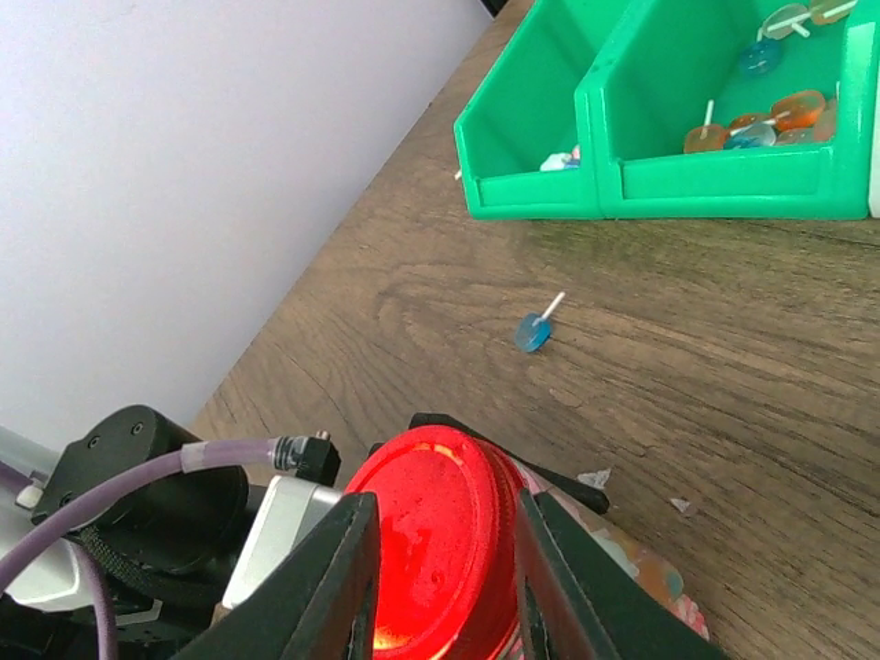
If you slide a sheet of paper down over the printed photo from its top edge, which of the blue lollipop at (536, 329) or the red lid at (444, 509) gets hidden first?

The blue lollipop

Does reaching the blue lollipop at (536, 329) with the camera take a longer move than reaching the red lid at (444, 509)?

Yes

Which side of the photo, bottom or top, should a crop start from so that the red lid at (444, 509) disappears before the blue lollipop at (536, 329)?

Bottom

